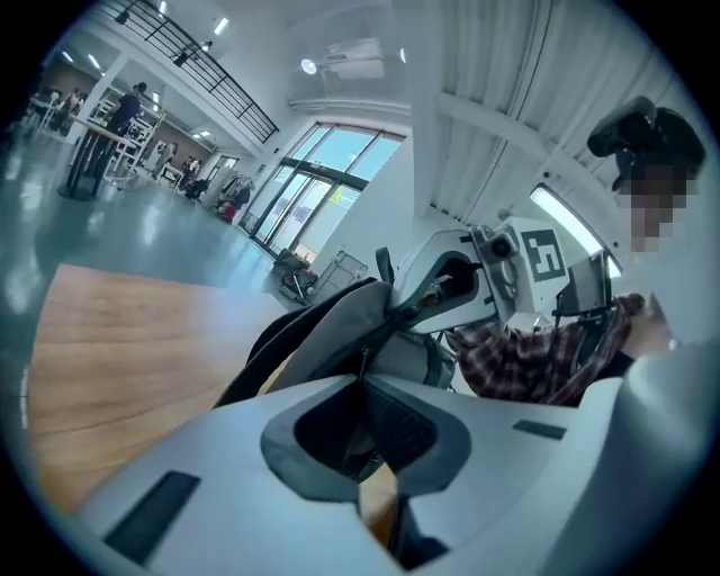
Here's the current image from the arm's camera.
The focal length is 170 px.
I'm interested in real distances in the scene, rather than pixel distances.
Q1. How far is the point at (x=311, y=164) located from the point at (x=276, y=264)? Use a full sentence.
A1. Going straight from the point at (x=311, y=164) to the point at (x=276, y=264) covers 10.3 ft.

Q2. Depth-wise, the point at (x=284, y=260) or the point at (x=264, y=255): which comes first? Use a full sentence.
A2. In the depth comparison of the point at (x=284, y=260) and the point at (x=264, y=255), the closer one is the point at (x=284, y=260).

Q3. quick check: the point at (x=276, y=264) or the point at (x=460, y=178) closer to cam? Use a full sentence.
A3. Between the point at (x=460, y=178) and the point at (x=276, y=264), the nearer to the camera turns out to be the point at (x=460, y=178).

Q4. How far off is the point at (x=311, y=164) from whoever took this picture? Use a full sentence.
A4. From the lens, the point at (x=311, y=164) is about 13.3 ft away.

